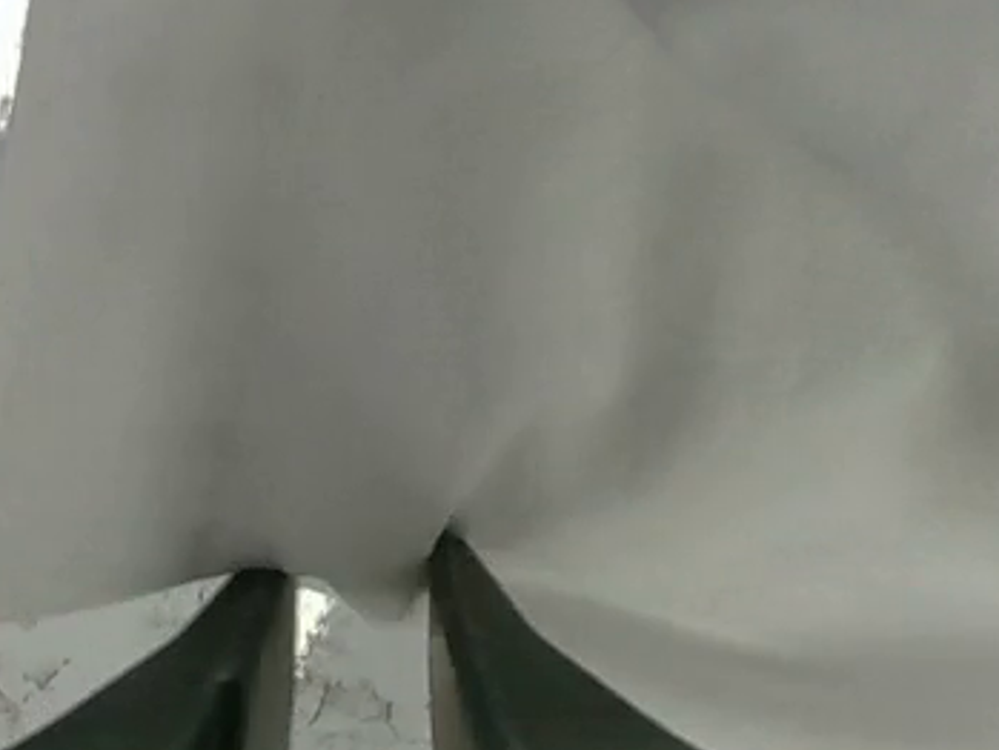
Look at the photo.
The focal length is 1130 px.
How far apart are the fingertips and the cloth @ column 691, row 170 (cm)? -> 6.6
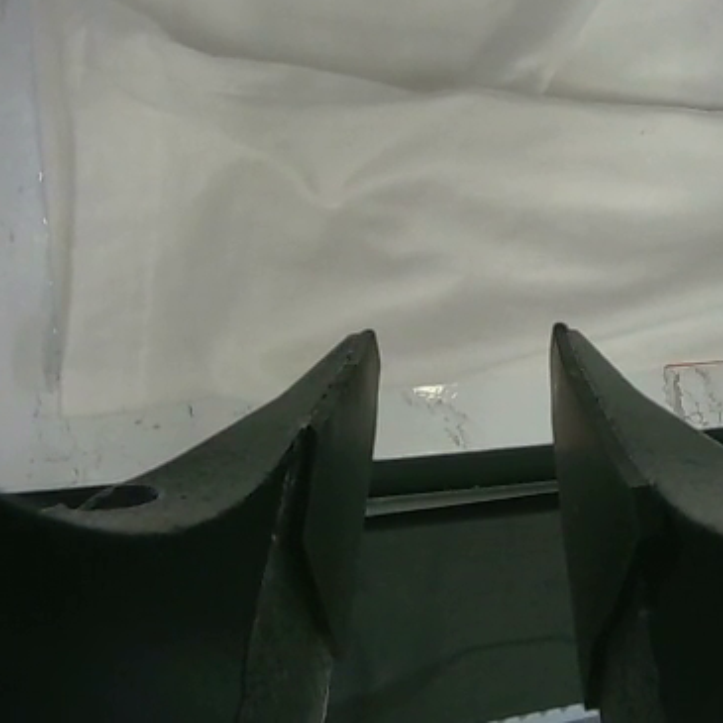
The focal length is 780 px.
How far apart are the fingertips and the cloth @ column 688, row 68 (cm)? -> 18.9
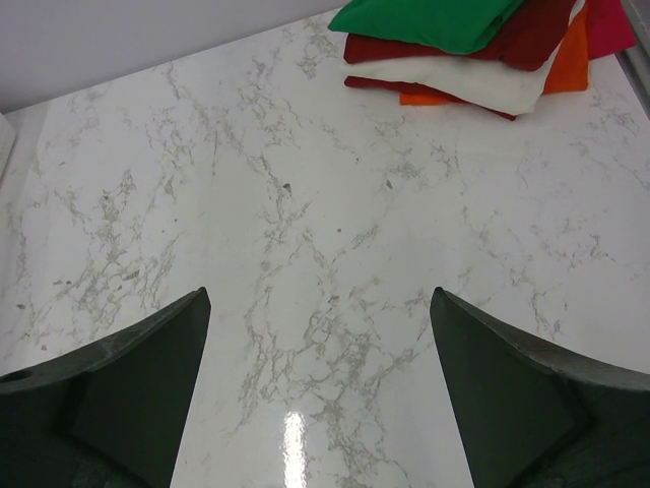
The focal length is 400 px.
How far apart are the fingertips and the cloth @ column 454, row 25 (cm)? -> 33.6
